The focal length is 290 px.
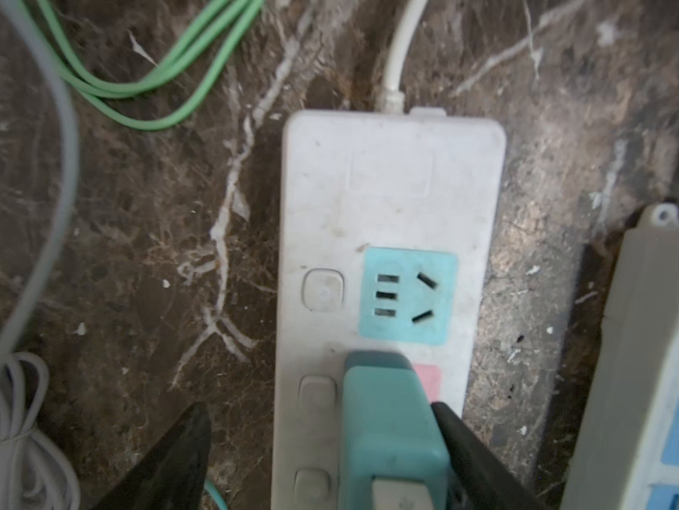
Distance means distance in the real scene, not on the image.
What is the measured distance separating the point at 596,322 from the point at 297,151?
15.6cm

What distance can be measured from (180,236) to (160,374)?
73 mm

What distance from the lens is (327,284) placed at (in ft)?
0.36

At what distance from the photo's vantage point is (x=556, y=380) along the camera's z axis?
149 millimetres

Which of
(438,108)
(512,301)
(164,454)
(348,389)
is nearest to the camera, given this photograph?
(164,454)

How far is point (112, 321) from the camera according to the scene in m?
0.14

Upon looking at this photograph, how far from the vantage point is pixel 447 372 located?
4.55 inches

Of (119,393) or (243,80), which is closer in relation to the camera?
(243,80)

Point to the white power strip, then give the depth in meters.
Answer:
[386,185], 0.103 meters

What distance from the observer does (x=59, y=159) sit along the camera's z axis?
13.0cm

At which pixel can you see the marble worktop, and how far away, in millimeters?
[136,221], 135 millimeters

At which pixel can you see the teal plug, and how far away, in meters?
(391, 424), 0.079 meters

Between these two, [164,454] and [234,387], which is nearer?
[164,454]

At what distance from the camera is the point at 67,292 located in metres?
0.14

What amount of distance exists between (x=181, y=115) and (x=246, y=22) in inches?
1.83

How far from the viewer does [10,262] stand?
0.455ft

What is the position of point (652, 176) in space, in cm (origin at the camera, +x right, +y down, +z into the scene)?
(13.3, -3.2, 13.3)

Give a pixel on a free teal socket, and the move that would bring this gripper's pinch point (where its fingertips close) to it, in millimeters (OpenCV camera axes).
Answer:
(406, 298), offset (33, -36, 17)

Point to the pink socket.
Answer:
(429, 381)

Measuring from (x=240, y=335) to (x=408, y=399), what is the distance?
0.09 m

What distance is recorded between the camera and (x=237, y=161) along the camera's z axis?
0.429 feet

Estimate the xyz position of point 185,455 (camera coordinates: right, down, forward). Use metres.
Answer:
(-0.041, 0.049, 0.072)
